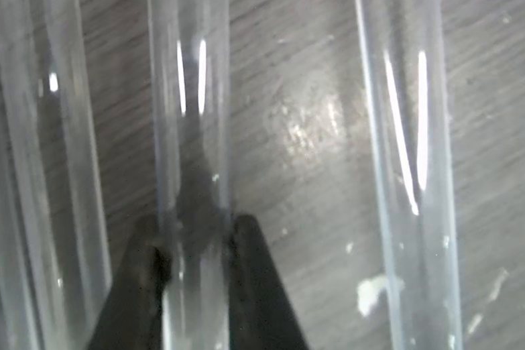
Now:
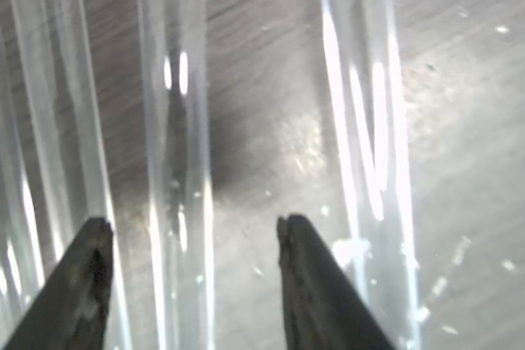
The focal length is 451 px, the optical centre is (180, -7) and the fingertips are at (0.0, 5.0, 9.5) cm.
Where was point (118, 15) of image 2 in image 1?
[105, 29]
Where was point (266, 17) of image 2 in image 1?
[283, 27]
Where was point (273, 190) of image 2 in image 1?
[291, 227]
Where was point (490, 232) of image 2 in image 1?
out of view
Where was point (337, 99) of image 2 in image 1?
[366, 121]
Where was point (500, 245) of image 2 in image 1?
out of view
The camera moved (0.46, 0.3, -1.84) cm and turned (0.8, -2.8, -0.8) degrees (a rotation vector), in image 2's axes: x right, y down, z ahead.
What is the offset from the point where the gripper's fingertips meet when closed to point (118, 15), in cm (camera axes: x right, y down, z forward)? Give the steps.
Match in image 1: (105, 29)
Lens distortion: small
With the camera's turn undone = (105, 29) rotated by (-0.8, 2.8, 0.8) degrees = (127, 34)
Disparity in y = 34 − 15 = 19 px
Pixels from centre = 34 − (-7) = 41 px
Depth = (focal length × move down − pixels from centre × move ahead) / disparity = (451 × 0.3 − 41 × (-1.84)) / 19 = (135.3 − (-75.44)) / 19 = 210.74 / 19 = 11.1 cm
Right of the camera = (x − centre x) × depth / focal length = (118 − 180) × 11.1 / 451 = -1.5 cm
Down from the camera = (y − centre y) × depth / focal length = (15 − (-7)) × 11.1 / 451 = 0.5 cm
Offset = (right, down, depth) − fingertips = (-1.5, 0.5, 11.1) − (0.0, 5.0, 9.5) = (-1.5, -4.5, 1.6) cm
Between the fingers? no
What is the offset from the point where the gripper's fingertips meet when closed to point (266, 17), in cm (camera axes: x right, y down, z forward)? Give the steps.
Match in image 1: (283, 27)
Lens distortion: small
With the camera's turn undone = (283, 27) rotated by (-0.8, 2.8, 0.8) degrees = (306, 35)
Disparity in x = 306 − 266 = 40 px
Pixels from centre = 306 − 180 = 126 px
Depth = (focal length × move right − pixels from centre × move ahead) / disparity = (451 × 0.46 − 126 × (-1.84)) / 40 = (207.46 − (-231.84)) / 40 = 439.3 / 40 = 11.0 cm
Right of the camera = (x − centre x) × depth / focal length = (266 − 180) × 11.0 / 451 = 2.1 cm
Down from the camera = (y − centre y) × depth / focal length = (17 − (-7)) × 11.0 / 451 = 0.6 cm
Offset = (right, down, depth) − fingertips = (2.1, 0.6, 11.0) − (0.0, 5.0, 9.5) = (2.1, -4.4, 1.5) cm
Between the fingers? no
